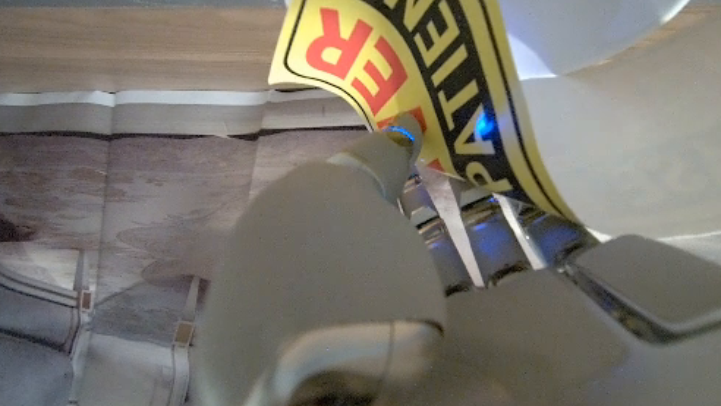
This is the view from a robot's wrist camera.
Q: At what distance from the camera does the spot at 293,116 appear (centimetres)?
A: 40.7 centimeters
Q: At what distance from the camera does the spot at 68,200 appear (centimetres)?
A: 49.0 centimeters
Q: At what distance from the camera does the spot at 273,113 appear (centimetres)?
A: 42.0 centimeters
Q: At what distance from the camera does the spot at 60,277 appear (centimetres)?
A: 48.3 centimeters
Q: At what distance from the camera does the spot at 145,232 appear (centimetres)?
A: 46.8 centimeters
